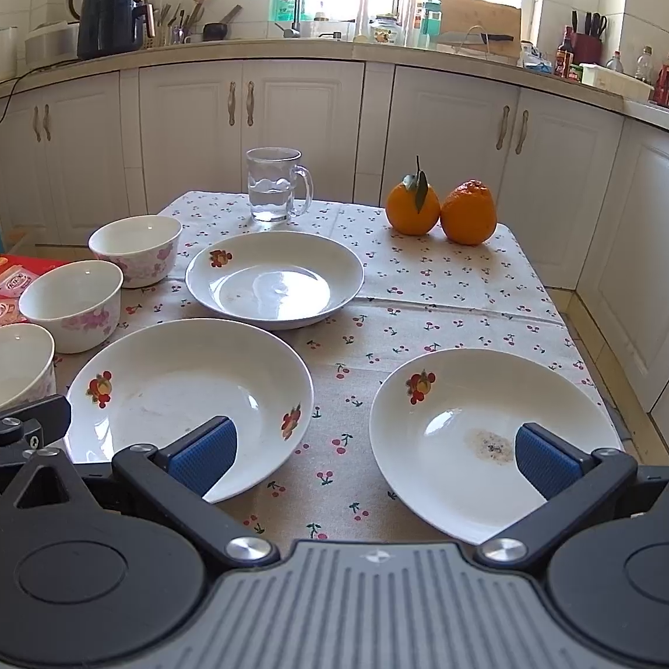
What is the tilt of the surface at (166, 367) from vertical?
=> Roughly 54 deg.
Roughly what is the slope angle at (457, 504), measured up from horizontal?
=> Roughly 3 deg.
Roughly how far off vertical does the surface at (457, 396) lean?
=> Roughly 59 deg.
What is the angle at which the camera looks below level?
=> Roughly 36 deg.
